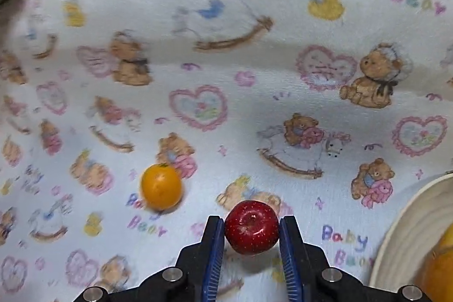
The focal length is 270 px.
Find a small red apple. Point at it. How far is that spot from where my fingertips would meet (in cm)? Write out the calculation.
Where the fingertips would meet: at (253, 228), depth ≈ 12.9 cm
Small red apple: at (252, 221), depth ≈ 11.8 cm
Forward = object depth - fingertip depth = 11.8 - 12.9 = -1.1 cm
Right of the fingertips ≈ -0.1 cm
Down from the fingertips ≈ -0.6 cm
Distance = sqrt(forward^2 + right^2 + down^2) = sqrt((-1.1)^2 + (-0.1)^2 + (-0.6)^2) = 1.3 cm
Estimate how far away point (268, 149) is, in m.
0.16
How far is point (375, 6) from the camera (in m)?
0.09
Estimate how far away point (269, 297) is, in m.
0.13
